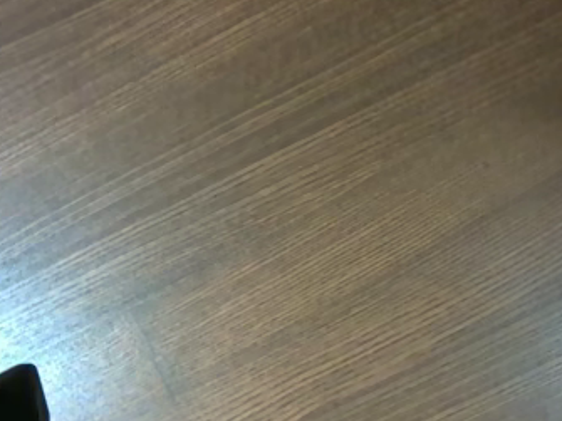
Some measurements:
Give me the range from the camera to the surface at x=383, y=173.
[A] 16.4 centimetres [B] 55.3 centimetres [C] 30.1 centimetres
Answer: C
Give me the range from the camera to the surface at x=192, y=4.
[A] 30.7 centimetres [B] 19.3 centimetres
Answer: A
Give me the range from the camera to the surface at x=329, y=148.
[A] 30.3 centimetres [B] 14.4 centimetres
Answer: A
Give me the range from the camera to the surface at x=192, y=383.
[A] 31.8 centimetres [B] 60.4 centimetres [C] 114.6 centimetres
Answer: A
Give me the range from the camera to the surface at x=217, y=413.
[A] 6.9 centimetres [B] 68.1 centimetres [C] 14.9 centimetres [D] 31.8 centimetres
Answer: D
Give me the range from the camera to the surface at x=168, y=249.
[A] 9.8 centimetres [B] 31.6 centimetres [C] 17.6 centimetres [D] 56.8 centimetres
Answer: B
